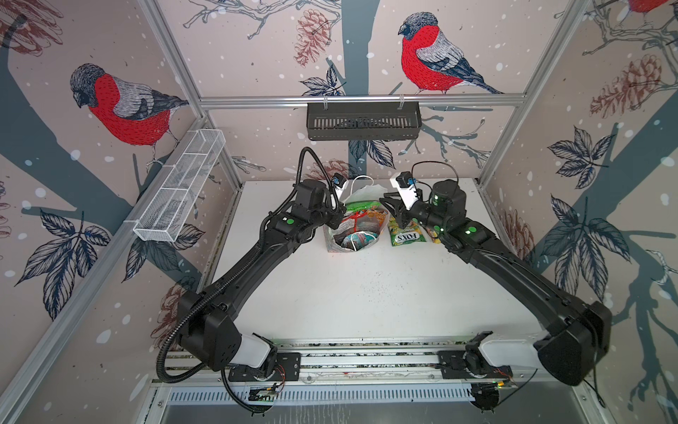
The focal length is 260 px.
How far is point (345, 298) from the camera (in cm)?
87.7
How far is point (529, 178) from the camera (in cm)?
93.5
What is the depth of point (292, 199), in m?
0.606
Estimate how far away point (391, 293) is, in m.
0.894
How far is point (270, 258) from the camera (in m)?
0.504
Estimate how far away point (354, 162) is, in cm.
120.2
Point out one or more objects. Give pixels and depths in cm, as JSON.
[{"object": "black corrugated cable conduit", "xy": [294, 189], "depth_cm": 60.0}]
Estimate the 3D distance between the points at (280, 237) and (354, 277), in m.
0.477
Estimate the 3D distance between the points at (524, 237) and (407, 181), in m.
0.680
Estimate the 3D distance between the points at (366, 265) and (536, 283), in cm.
57.7
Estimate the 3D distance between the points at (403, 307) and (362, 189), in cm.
42.2
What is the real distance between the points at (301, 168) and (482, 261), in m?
0.429
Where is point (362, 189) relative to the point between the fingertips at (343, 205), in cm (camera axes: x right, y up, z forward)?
6.1, 4.8, 1.9
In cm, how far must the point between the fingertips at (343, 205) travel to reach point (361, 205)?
8.2
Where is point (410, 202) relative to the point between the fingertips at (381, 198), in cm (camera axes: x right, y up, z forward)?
6.0, -1.4, -8.7
